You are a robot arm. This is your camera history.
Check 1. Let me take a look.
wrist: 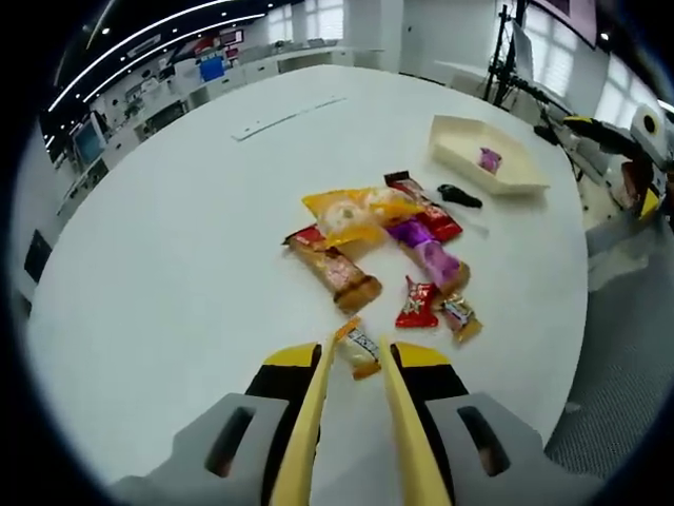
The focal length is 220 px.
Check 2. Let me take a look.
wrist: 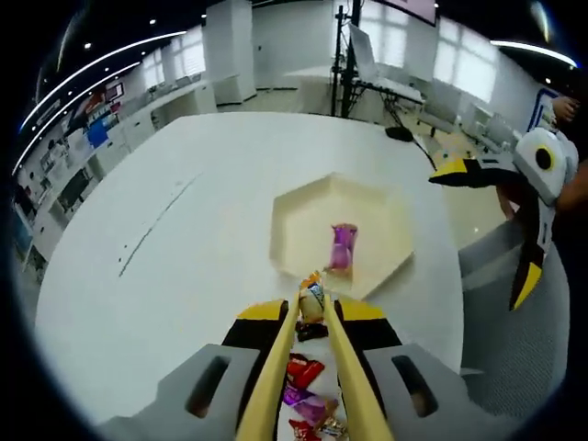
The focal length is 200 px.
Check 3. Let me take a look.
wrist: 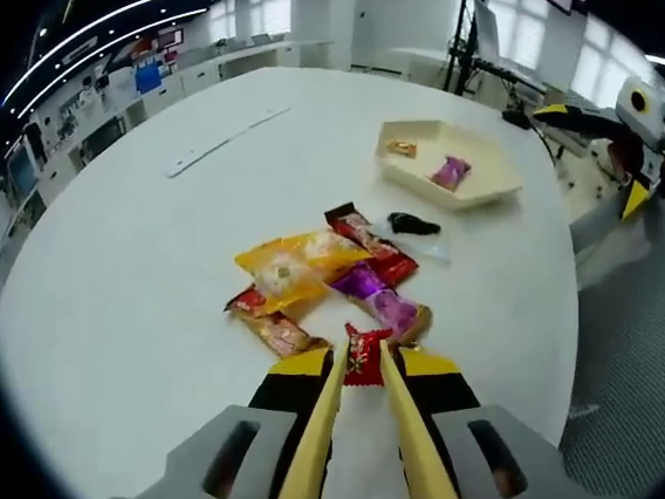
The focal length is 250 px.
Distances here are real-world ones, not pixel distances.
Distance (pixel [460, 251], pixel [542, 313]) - 110 mm
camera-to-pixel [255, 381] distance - 157 mm
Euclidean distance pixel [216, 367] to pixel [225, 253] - 112 mm
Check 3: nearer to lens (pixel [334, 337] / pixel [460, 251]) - pixel [334, 337]
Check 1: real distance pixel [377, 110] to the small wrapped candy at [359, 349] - 439 mm
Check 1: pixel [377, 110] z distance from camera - 394 mm
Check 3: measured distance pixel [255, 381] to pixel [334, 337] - 69 mm
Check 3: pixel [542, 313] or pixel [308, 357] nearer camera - pixel [308, 357]
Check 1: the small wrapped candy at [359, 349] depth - 137 mm
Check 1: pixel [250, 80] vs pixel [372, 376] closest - pixel [372, 376]
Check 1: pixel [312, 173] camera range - 259 mm
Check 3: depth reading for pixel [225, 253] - 231 mm
